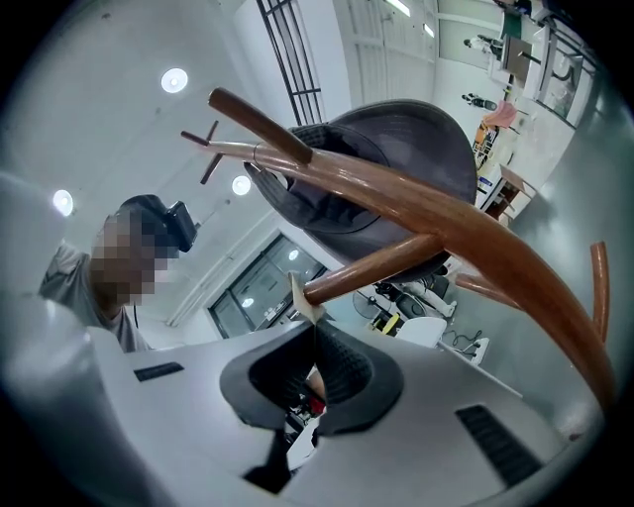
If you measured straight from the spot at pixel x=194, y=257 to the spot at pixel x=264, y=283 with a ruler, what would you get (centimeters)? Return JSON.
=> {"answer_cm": 228.6}
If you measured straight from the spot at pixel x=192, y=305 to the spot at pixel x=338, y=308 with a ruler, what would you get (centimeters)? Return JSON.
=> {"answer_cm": 445.2}
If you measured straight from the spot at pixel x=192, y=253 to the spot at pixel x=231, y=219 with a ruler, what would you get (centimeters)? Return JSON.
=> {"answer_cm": 154.8}
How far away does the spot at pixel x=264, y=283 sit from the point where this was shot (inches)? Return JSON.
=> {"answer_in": 167.7}
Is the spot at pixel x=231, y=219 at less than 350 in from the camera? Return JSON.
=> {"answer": true}
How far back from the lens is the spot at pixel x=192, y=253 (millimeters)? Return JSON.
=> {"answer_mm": 3620}
